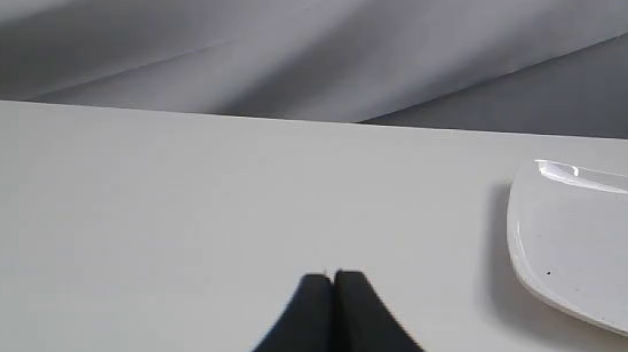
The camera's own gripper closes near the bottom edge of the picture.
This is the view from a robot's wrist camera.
Relative to the hand, does the plate at pixel 611,258 fall on the left or right? right
Is the gripper going to be short of the plate at pixel 611,258 even after moving 230 mm in the direction it points? yes
